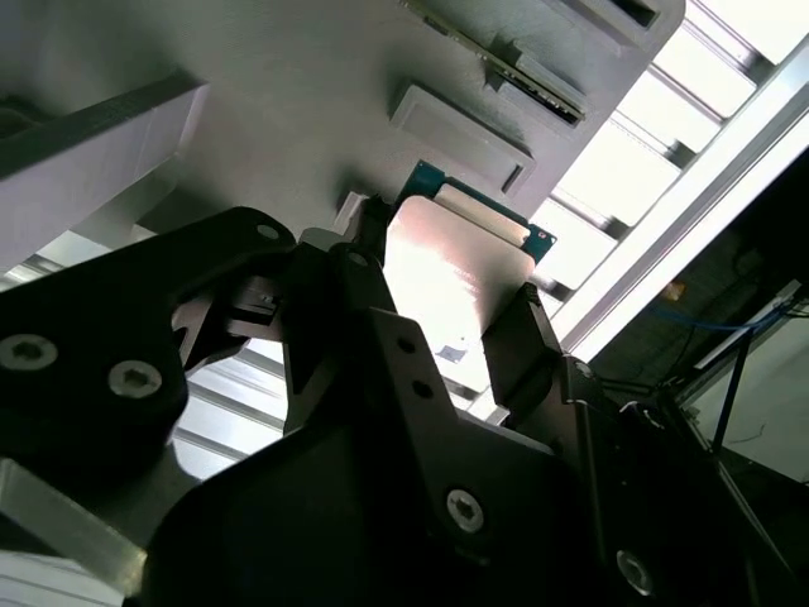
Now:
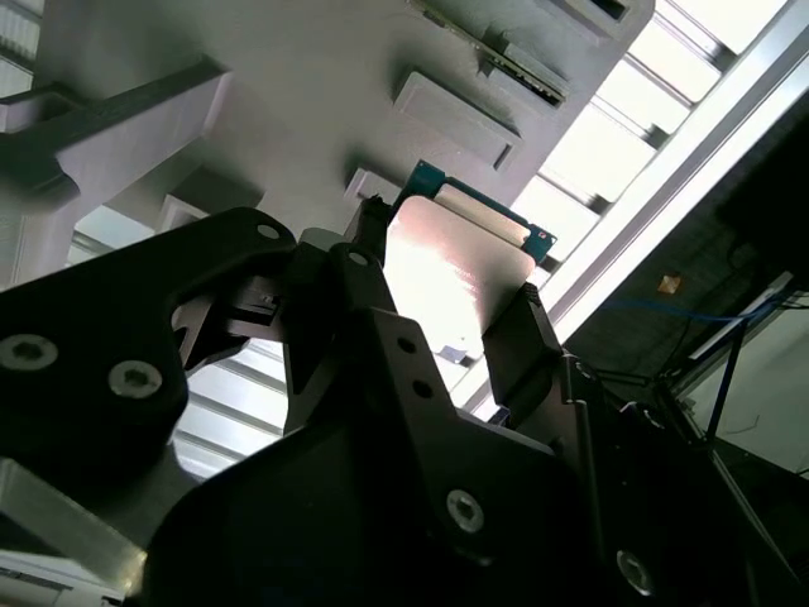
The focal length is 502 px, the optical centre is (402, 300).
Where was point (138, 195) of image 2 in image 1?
[106, 221]
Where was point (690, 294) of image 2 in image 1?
[694, 301]
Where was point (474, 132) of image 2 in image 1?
[480, 151]
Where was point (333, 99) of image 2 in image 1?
[322, 114]
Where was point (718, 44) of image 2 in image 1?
[753, 53]
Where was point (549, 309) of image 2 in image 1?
[559, 339]
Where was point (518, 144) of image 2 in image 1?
[530, 165]
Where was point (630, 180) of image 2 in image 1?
[651, 203]
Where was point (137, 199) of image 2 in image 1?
[105, 225]
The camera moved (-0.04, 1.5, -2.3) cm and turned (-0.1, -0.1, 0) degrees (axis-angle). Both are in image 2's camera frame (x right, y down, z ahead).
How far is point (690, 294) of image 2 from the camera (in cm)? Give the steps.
Same point in image 1: (694, 301)
Lens distortion: small
Without the rotation = (694, 301) rotated by (0.1, 0.1, 0) degrees = (695, 300)
Shift in y = 300 - 294 = 6 px, too small to triangulate
Estimated depth ≈ 121.2 cm
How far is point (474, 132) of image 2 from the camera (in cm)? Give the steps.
Same point in image 1: (480, 151)
Lens distortion: small
Without the rotation = (480, 151) rotated by (0.1, 0.1, 0) degrees = (481, 150)
Shift in y = 150 - 132 = 18 px
Pixels from centre = 150 - 300 = -150 px
Depth = (focal length × move down - pixels from centre × move ahead) / shift = (502 × 1.5 - (-150) × (-2.3)) / 18 = (753 - 345) / 18 = 408 / 18 = 22.7 cm
